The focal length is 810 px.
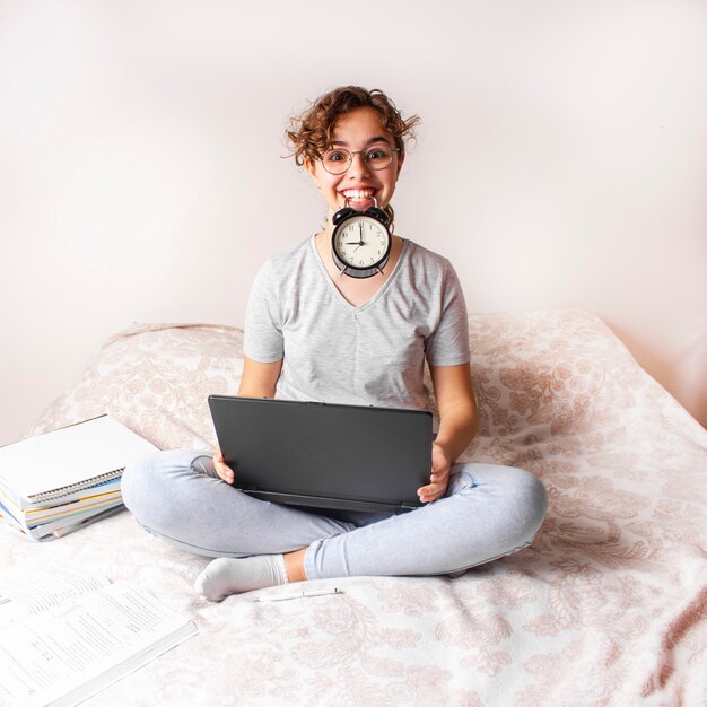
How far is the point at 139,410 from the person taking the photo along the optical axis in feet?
6.23

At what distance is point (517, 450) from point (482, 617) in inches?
28.4

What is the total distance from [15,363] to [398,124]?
1.35 metres

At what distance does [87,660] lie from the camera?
1.13 m

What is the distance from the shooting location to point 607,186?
2.34m

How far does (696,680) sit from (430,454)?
46 centimetres

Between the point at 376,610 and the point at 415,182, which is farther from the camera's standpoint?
the point at 415,182

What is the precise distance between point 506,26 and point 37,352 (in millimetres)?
1561

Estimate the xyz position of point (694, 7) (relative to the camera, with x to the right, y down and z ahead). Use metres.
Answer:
(0.94, -0.96, 2.25)

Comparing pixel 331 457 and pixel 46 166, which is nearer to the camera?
pixel 331 457

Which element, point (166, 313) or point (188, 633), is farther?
point (166, 313)

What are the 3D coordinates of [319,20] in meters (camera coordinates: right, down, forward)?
(-0.09, -0.87, 2.12)

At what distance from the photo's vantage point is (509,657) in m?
1.12

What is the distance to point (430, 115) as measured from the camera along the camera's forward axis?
2.22 metres

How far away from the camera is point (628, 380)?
2.02 meters

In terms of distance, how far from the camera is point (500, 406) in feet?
6.50

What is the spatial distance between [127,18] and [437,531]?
1.55 metres

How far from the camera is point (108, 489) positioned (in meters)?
1.61

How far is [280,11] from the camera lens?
211 centimetres

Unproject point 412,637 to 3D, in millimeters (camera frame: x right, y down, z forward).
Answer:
(85, 405, 1160)

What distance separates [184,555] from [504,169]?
140 cm

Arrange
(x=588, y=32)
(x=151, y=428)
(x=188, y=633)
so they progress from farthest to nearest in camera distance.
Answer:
(x=588, y=32)
(x=151, y=428)
(x=188, y=633)

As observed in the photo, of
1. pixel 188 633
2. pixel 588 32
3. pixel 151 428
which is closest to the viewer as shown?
pixel 188 633
